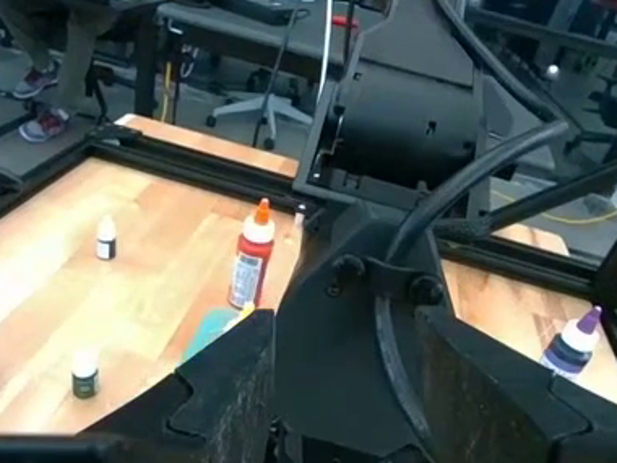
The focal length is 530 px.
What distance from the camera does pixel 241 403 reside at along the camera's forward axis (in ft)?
0.227

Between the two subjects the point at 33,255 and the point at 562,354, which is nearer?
the point at 562,354

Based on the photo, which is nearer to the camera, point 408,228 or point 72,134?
point 408,228

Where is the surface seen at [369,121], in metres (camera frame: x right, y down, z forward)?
(0.026, -0.048, 0.231)

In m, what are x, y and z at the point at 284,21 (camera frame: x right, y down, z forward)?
(-0.049, -0.428, 1.082)

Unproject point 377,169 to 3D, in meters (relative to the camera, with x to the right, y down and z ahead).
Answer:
(0.031, -0.027, 0.237)

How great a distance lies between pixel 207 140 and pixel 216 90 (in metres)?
2.860

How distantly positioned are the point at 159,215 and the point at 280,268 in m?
0.171

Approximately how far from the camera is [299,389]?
0.570ft

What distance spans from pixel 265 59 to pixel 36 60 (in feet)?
6.147

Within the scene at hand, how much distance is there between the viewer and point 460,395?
8.1cm

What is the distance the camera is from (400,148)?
9.12 inches

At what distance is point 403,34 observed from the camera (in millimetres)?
256

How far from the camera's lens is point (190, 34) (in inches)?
41.03

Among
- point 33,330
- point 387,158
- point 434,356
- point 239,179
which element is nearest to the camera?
point 434,356

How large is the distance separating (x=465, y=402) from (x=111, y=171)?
0.716 m

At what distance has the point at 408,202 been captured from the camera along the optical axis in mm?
215

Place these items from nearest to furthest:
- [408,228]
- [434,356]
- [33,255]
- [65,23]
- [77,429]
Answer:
[434,356] → [408,228] → [77,429] → [33,255] → [65,23]

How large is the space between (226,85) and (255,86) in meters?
0.198

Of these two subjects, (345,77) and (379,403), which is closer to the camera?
(379,403)

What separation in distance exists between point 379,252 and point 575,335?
0.376m

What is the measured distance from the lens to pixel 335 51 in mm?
977

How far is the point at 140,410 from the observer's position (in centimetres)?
6.2
